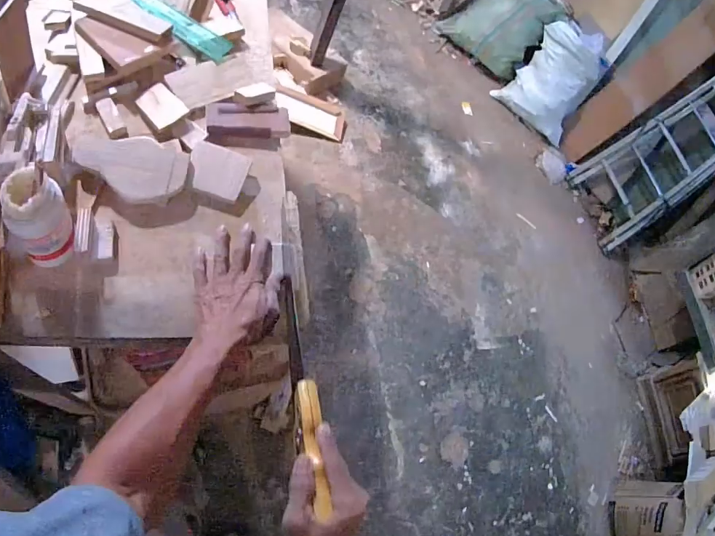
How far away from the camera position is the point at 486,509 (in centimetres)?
146.0

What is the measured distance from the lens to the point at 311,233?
1.701 m

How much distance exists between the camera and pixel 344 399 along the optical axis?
4.798 ft

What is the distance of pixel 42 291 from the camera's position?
46.2 cm

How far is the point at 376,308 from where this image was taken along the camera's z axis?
5.470ft

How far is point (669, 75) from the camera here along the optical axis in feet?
5.840

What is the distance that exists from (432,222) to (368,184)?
12.54 inches

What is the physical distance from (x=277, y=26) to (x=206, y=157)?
158.1 centimetres

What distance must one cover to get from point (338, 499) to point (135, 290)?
0.348 m

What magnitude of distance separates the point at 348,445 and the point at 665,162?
199.3 cm

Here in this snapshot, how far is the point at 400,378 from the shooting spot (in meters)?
1.565

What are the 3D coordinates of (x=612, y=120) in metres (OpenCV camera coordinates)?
(1.427, -0.778, 2.074)

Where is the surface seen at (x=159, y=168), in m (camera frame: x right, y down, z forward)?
(-0.260, -0.131, 0.540)

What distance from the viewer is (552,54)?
82.20 inches

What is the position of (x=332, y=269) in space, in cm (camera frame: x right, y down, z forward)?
(-9.2, 0.6, 166.4)

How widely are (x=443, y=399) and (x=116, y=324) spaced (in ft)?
4.347

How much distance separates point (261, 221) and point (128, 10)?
0.446 m

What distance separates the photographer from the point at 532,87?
6.964 ft
